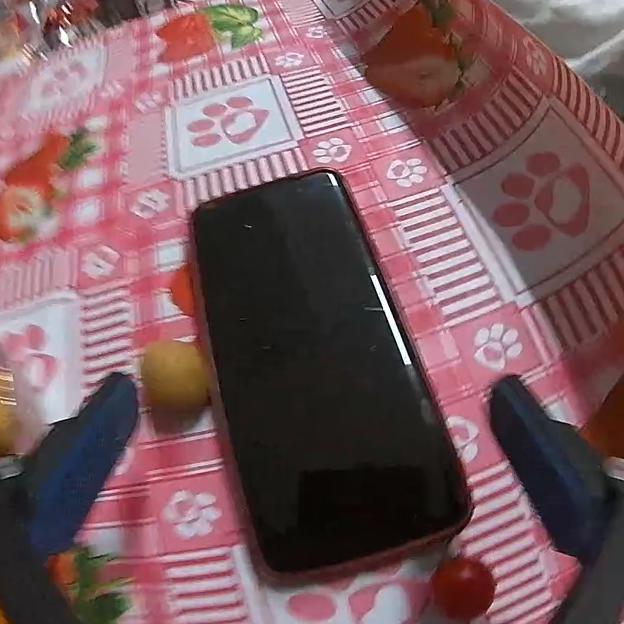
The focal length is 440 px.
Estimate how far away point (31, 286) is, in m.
0.188
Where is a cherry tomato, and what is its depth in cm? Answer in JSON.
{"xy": [462, 587], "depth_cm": 9.6}
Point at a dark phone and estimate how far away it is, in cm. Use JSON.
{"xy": [323, 370], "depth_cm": 14.7}
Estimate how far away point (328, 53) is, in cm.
26.6
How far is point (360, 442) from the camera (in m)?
0.133
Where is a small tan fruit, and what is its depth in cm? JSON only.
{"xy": [176, 375], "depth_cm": 14.0}
